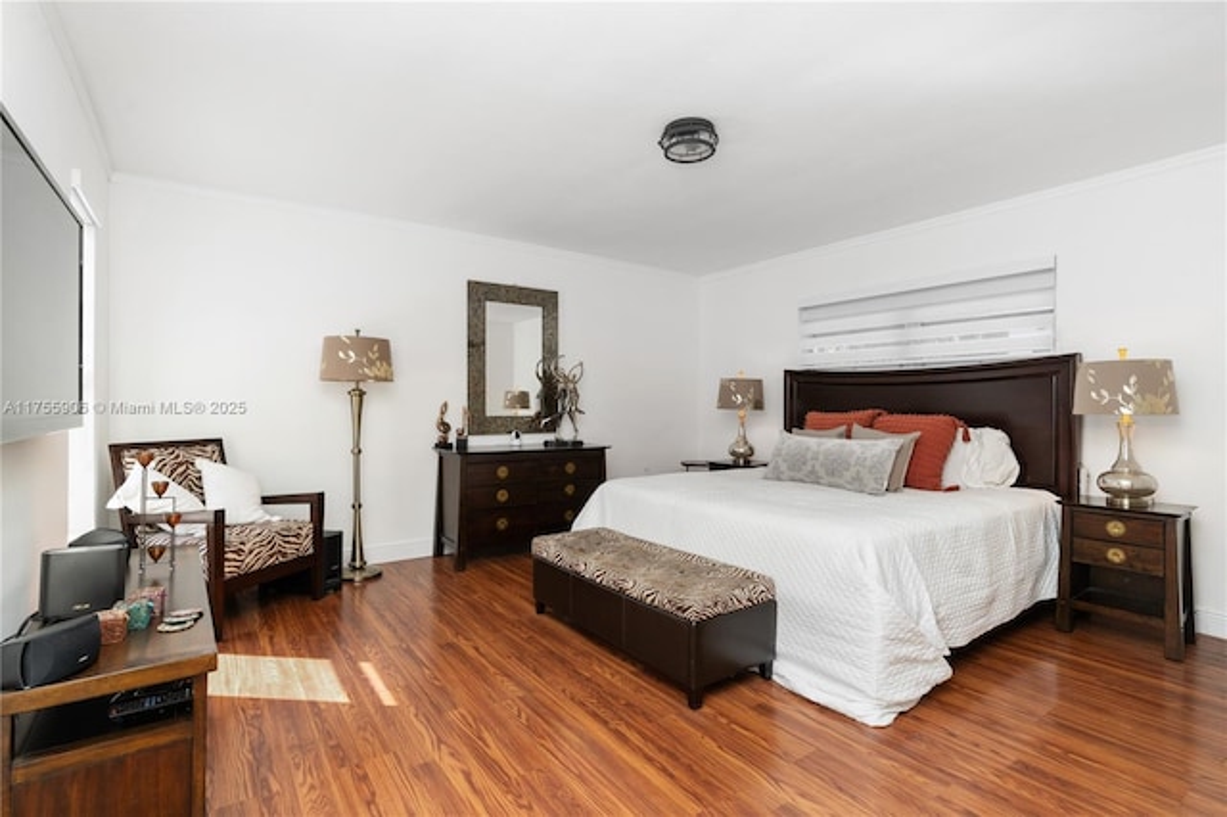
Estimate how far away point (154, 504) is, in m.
2.149
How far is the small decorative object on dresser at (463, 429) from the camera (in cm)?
450.0
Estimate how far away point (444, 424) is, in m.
4.480
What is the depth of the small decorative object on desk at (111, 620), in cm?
150.8
